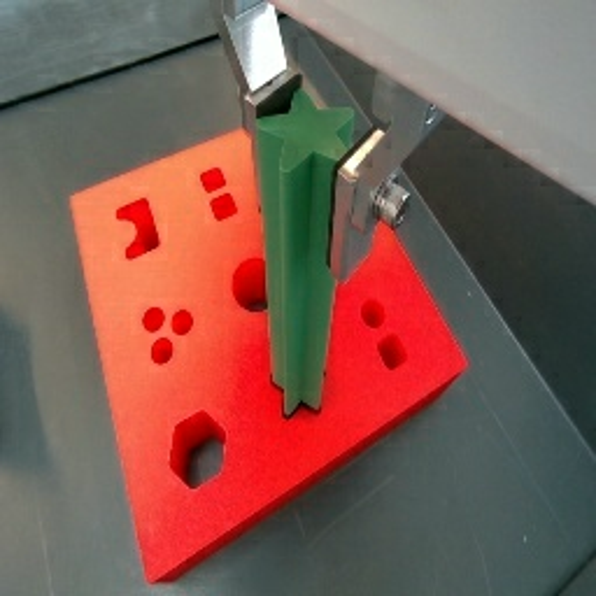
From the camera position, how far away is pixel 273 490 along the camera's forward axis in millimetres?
219

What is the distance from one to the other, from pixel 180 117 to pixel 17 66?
179 mm

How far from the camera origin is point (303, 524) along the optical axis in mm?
257

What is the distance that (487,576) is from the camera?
0.827ft

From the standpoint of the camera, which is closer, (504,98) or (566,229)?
(504,98)

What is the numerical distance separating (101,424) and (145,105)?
0.896ft

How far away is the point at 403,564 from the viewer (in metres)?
0.25

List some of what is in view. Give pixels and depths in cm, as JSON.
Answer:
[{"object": "red block", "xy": [164, 373], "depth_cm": 24.1}]

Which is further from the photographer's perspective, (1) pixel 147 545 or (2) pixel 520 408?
(2) pixel 520 408

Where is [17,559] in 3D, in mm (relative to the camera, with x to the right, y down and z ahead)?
(-181, 130, 239)

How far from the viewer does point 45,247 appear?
33.2 cm

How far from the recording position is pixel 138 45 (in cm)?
43.2

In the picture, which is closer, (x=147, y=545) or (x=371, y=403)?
(x=147, y=545)

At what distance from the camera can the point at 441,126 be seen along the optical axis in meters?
0.35

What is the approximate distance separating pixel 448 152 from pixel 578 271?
0.440ft

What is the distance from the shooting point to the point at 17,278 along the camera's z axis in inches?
12.53

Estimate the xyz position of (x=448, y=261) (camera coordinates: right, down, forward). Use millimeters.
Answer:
(153, -26, 352)

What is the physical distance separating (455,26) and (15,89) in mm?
489
